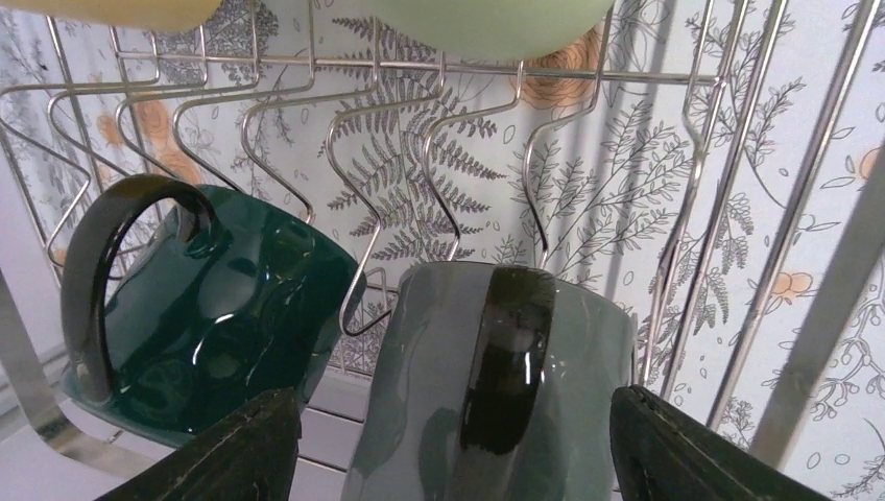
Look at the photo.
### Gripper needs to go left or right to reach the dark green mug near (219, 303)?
left

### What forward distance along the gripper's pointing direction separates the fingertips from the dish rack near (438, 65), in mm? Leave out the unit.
151

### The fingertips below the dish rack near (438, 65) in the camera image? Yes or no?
yes

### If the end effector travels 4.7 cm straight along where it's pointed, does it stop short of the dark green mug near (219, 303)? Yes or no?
yes

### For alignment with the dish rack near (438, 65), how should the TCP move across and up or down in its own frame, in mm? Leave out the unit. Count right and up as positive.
(-6, 61)

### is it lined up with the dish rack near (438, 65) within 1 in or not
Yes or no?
no

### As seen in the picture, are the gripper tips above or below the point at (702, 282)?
below

